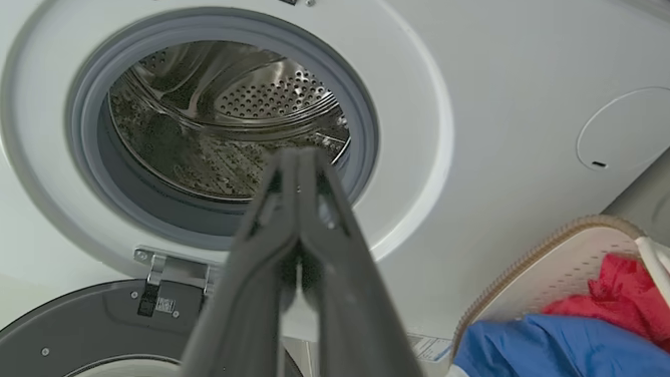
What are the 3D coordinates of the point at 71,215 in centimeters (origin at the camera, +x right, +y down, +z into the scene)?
(-33.0, 3.4, 59.8)

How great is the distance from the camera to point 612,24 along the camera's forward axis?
1.488 ft

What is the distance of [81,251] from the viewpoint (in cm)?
61.6

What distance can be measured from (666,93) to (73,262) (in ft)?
2.329

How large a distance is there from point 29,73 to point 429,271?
530mm

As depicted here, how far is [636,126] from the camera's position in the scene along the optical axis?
542 millimetres

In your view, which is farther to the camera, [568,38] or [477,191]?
[477,191]

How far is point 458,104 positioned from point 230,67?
0.524 meters

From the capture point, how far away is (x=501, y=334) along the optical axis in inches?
23.01

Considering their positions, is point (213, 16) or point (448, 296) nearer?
point (213, 16)

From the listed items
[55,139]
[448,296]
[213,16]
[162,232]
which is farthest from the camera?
[448,296]

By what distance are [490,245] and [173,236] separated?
407mm

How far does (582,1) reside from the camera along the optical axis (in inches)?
17.09

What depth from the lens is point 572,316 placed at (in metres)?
0.530

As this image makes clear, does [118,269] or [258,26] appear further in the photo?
[118,269]

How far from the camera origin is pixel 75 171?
0.549 meters

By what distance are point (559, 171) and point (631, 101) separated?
10.3cm

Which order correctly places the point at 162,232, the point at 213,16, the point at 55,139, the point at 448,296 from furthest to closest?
the point at 448,296
the point at 162,232
the point at 55,139
the point at 213,16

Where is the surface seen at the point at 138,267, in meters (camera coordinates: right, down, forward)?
(-0.268, 0.107, 0.665)

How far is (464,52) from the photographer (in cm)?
45.7

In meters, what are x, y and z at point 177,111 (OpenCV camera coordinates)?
(-0.317, -0.153, 0.954)

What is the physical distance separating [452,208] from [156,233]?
37.0 cm

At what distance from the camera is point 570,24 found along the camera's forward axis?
17.65 inches
